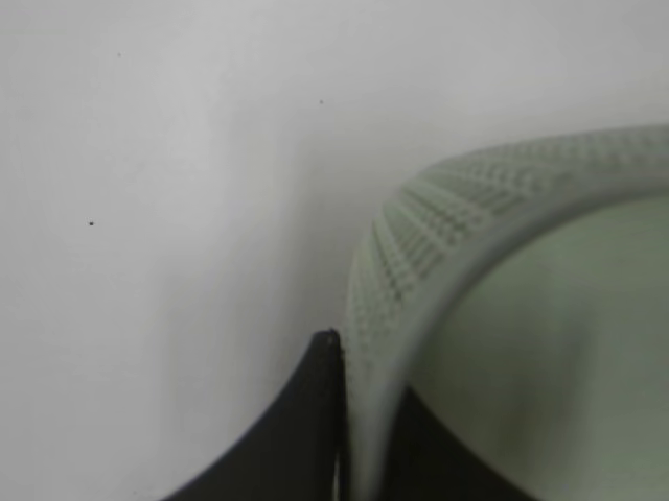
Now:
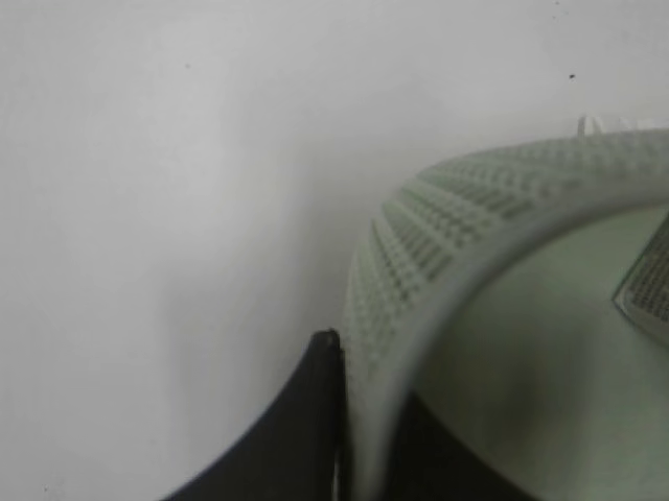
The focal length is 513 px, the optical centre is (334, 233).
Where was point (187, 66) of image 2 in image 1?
[326, 100]
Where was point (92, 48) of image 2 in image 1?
[241, 75]
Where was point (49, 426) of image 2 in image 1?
[150, 428]
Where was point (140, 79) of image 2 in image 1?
[281, 109]
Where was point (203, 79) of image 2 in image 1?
[339, 113]
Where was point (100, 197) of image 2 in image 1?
[229, 216]
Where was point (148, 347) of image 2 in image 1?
[253, 360]
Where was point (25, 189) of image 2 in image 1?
[160, 202]
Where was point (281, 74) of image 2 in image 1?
[412, 115]
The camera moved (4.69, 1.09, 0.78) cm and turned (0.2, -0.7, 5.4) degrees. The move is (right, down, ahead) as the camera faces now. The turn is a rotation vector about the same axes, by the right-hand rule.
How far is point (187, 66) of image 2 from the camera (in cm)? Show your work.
Match in image 1: (326, 100)
Lens distortion: small
Without the rotation = (326, 100) rotated by (-0.2, 0.7, -5.4) degrees = (320, 103)
Disparity in x = 320 − 187 = 133 px
Pixels from centre = 320 − 334 = -14 px
Depth = (focal length × move right − pixels from centre × move ahead) / disparity = (513 × 4.69 − (-14) × 0.78) / 133 = (2405.97 − (-10.92)) / 133 = 2416.89 / 133 = 18.2 cm
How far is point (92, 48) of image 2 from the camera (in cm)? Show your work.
Match in image 1: (241, 75)
Lens distortion: small
Without the rotation = (241, 75) rotated by (-0.2, 0.7, -5.4) degrees = (233, 86)
Disparity in x = 233 − 92 = 141 px
Pixels from centre = 233 − 334 = -101 px
Depth = (focal length × move right − pixels from centre × move ahead) / disparity = (513 × 4.69 − (-101) × 0.78) / 141 = (2405.97 − (-78.78)) / 141 = 2484.75 / 141 = 17.6 cm
